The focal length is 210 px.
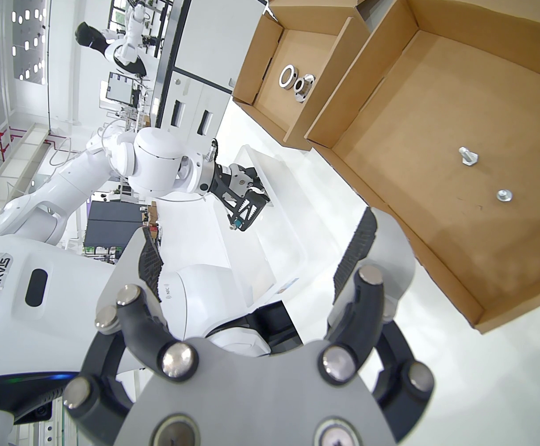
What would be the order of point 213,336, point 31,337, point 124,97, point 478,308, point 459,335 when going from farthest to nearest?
point 124,97
point 213,336
point 31,337
point 459,335
point 478,308

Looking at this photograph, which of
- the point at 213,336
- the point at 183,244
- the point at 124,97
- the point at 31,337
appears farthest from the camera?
the point at 124,97

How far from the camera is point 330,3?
1.048 ft

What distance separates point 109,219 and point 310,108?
458.3cm

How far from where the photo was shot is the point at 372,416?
51mm

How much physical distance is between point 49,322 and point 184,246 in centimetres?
285.0

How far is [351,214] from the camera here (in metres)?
0.352

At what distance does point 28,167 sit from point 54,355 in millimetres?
7092

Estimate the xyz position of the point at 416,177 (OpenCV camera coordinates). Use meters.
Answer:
(0.191, -0.059, 0.275)

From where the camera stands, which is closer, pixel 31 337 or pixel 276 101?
pixel 31 337

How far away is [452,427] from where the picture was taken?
223 millimetres

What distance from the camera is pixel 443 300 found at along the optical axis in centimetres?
24.7

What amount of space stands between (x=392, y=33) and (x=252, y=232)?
458mm

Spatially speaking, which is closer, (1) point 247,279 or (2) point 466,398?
(2) point 466,398

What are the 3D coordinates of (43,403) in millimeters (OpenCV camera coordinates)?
(-382, 307, 304)

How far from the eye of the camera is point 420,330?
0.264 metres

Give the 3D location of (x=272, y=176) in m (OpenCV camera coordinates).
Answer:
(-0.001, -0.088, 0.402)

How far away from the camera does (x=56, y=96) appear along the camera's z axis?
14.608ft

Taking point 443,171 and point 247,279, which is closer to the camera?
point 443,171

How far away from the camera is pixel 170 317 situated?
17.34 inches

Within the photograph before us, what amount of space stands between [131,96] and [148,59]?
330.9 cm

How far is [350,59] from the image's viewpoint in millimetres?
330

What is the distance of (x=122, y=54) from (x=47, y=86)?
5.381 metres
